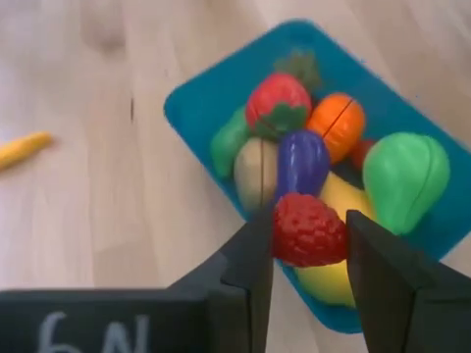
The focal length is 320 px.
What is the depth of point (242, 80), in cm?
24.7
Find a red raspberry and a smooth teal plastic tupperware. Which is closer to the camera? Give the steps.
Red raspberry: at (309, 228), depth ≈ 10.0 cm
Smooth teal plastic tupperware: at (202, 102), depth ≈ 23.7 cm
Comparison: 10.0 < 23.7
Answer: red raspberry
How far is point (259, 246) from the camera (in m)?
0.07
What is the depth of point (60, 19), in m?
0.37
